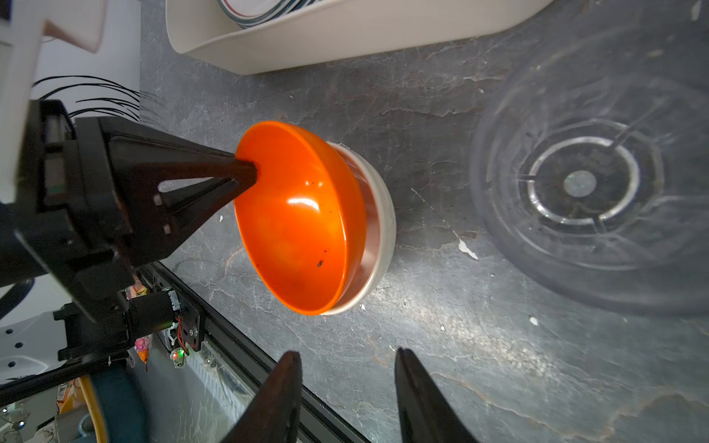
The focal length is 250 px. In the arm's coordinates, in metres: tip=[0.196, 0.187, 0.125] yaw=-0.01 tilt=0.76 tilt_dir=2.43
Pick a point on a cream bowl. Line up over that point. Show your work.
Cream bowl: at (379, 226)
Where the gripper would land: (432, 288)
Gap right in the image ≈ -0.013 m
Gap up in the image ≈ 0.046 m
Image right, in the arm's axes = (cos(yaw), sin(yaw)) = (cos(-0.01), sin(-0.01)) = (1.000, -0.010)
Image up, in the arm's axes = (-sin(yaw), cos(yaw)) = (0.010, 1.000)
Move = gap right * image right + gap up * image up = -0.013 * (1.000, -0.010) + 0.046 * (0.010, 1.000) = (-0.013, 0.046) m
Goal = tip + move = (0.196, 0.187) + (-0.013, 0.046) = (0.183, 0.233) m
Distance to move = sqrt((-0.013)^2 + 0.046^2) = 0.048 m
Lined up already (within 0.02 m)? 0.048 >= 0.02, so no
